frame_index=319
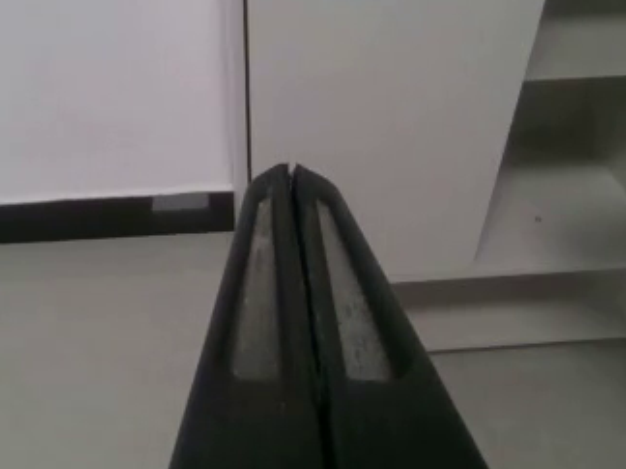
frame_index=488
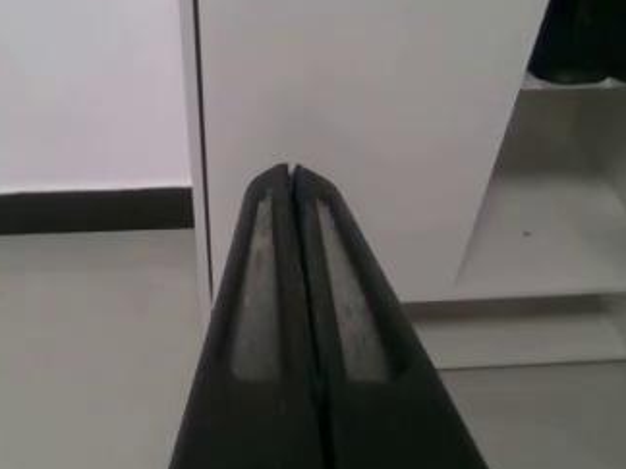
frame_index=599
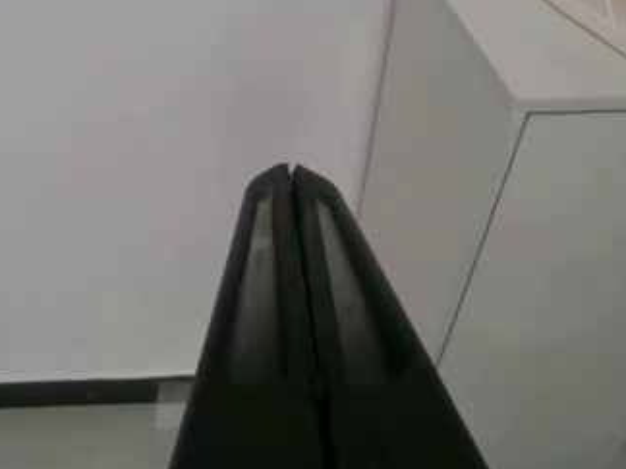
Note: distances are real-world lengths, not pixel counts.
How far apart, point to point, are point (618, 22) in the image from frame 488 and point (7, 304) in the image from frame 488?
About 0.730m.
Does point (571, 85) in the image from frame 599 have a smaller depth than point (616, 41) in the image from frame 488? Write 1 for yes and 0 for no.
1
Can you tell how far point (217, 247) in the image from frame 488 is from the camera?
About 0.547m.
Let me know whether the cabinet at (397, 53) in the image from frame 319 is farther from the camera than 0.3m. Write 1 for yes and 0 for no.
1
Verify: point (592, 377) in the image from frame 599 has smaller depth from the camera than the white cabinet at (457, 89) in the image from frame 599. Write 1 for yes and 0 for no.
0
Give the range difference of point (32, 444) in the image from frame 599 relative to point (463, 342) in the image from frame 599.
About 0.398m.
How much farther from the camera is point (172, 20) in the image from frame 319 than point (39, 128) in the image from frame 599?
0.097m.
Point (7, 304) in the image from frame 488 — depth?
About 0.742m.
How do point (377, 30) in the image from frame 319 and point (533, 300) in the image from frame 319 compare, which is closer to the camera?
Point (377, 30) in the image from frame 319.
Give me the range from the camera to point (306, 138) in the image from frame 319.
About 0.570m.
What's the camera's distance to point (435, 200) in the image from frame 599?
About 0.522m.
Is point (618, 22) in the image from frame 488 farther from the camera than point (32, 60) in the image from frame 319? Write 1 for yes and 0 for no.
0
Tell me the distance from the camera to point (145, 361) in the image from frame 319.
About 0.760m.
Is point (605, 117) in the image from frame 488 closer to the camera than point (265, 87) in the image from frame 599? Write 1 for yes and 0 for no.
0
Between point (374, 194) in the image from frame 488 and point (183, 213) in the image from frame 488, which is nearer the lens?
Point (374, 194) in the image from frame 488.
